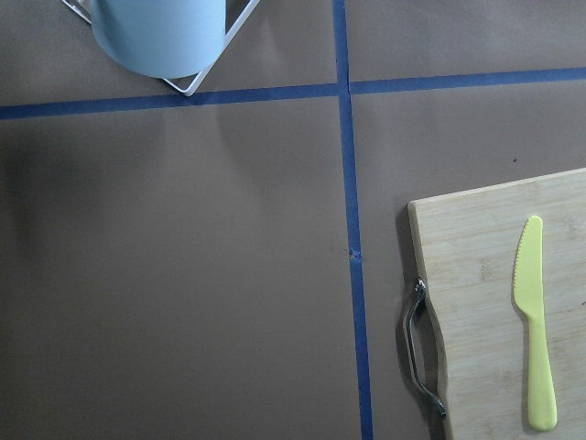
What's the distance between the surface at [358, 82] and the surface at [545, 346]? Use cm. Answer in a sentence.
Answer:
The distance from the surface at [358, 82] to the surface at [545, 346] is 26.0 centimetres.
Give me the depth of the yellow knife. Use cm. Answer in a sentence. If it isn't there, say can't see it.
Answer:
The yellow knife lies at roughly 34.1 centimetres from the camera.
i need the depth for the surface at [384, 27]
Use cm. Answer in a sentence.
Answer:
The depth at the surface at [384, 27] is 34.0 centimetres.
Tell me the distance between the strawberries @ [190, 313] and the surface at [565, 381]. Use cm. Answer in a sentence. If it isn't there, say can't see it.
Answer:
can't see it
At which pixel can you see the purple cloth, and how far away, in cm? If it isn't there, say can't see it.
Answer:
can't see it
